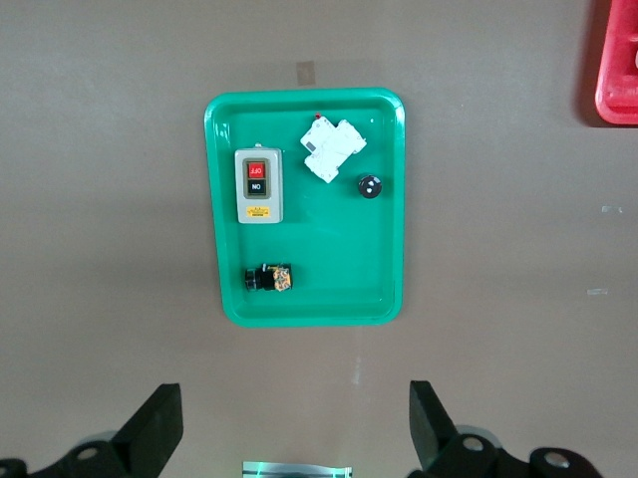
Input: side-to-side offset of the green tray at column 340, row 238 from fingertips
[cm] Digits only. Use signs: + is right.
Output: +3.6
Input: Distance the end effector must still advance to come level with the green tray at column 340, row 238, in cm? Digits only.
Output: 41.0
